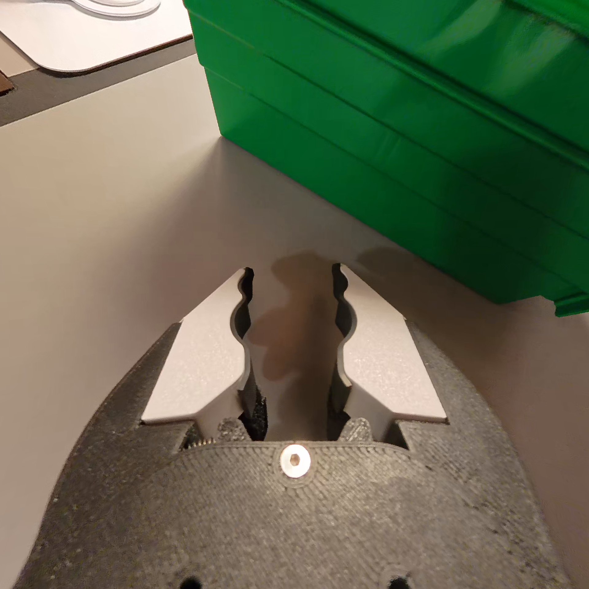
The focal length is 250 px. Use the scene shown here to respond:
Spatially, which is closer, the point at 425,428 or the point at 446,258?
the point at 425,428

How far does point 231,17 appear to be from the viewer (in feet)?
0.411

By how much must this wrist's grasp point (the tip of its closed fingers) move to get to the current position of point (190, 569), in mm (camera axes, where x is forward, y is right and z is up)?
(-114, -16, -59)

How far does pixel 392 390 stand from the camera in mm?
68

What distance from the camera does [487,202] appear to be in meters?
0.127

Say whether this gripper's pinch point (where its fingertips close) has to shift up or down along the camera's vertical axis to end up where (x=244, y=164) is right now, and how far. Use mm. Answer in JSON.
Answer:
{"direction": "up", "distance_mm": 91}

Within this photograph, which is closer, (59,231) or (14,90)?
(59,231)

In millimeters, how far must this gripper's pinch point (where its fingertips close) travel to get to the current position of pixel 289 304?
27

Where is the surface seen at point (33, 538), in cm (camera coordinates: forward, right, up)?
(10.8, -11.4, -10.7)

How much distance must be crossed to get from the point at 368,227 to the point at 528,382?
156 millimetres

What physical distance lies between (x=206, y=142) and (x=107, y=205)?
3.68 inches

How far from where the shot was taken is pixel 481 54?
86 millimetres

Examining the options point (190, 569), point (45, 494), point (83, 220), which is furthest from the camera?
point (83, 220)

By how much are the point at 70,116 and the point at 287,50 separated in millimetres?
190

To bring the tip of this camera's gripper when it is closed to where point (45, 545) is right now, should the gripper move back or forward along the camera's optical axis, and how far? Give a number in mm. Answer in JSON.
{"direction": "back", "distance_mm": 109}

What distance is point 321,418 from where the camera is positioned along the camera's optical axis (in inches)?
5.65

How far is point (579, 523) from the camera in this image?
143mm

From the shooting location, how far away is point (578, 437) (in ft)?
0.529

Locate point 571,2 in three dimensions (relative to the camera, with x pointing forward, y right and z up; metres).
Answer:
(0.070, 0.078, 0.082)

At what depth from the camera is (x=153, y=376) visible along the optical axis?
72 mm

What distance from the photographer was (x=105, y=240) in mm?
163

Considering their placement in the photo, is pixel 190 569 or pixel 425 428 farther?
pixel 425 428

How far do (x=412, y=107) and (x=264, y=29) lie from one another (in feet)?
0.270

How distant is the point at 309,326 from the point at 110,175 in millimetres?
182

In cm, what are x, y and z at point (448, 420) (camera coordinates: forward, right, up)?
(6.1, 3.8, -3.1)

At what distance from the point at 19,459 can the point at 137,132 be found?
0.224 metres

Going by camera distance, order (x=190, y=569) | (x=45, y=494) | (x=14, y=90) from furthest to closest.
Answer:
(x=14, y=90)
(x=45, y=494)
(x=190, y=569)
